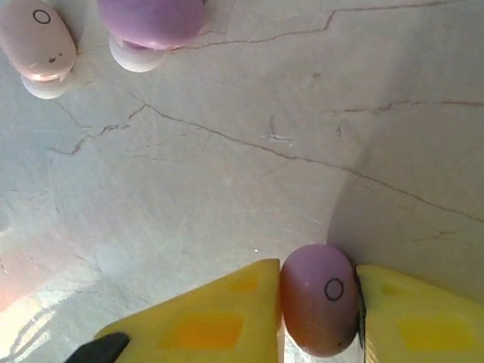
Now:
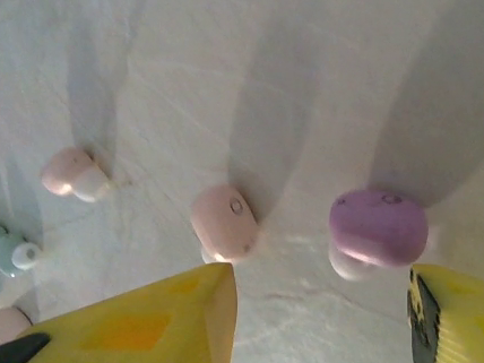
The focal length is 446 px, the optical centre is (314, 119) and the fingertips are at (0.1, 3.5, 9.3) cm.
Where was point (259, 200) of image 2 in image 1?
[73, 15]
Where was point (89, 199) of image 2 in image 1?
out of view
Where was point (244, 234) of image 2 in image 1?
[52, 47]
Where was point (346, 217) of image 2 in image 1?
out of view
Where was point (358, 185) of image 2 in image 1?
out of view
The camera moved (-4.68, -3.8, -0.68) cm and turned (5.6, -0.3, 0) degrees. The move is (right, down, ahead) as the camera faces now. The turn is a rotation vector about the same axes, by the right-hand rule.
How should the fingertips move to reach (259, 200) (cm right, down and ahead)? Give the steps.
Match in image 1: (73, 15)
Lens distortion: small
Without the rotation = (73, 15) rotated by (-5.6, 0.3, 0) degrees = (80, 60)
Disparity in x = 80 − 259 = -179 px
Pixels from centre = 80 − 314 = -234 px
Depth = (focal length × move right − pixels from centre × move ahead) ÷ disparity = (446 × (-4.68) − (-234) × (-0.68)) ÷ (-179) = (-2087.28 − 159.12) ÷ (-179) = -2246.4 ÷ (-179) = 12.5 cm
Right of the camera = (x − centre x) × depth ÷ focal length = (259 − 314) × 12.5 ÷ 446 = -1.5 cm
Down from the camera = (y − centre y) × depth ÷ focal length = (200 − 119) × 12.5 ÷ 446 = 2.3 cm
From the fingertips = (right, down, depth) − fingertips = (-1.5, 2.3, 12.5) − (0.1, 3.5, 9.3) = (-1.6, -1.2, 3.2) cm
Would the fingertips close on that exact spot? no
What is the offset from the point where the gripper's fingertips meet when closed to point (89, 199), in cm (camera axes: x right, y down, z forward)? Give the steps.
Match in image 1: out of view, so can't triangulate
Depth ≈ 16.1 cm
Right of the camera = (x − centre x) × depth ÷ focal length = (89 − 314) × 16.1 ÷ 446 = -8.1 cm
Down from the camera = (y − centre y) × depth ÷ focal length = (199 − 119) × 16.1 ÷ 446 = 2.9 cm
From the fingertips = (right, down, depth) − fingertips = (-8.1, 2.9, 16.1) − (0.1, 3.5, 9.3) = (-8.2, -0.6, 6.8) cm
Would the fingertips close on that exact spot? no
